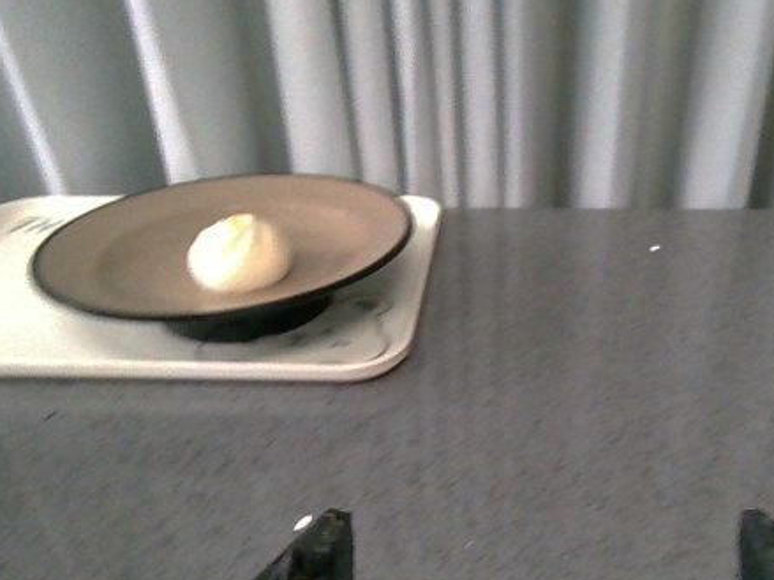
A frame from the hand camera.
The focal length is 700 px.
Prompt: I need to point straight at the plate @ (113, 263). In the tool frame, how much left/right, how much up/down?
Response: Left: 9.4 in and down: 3.6 in

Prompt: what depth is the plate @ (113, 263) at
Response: ~17.5 in

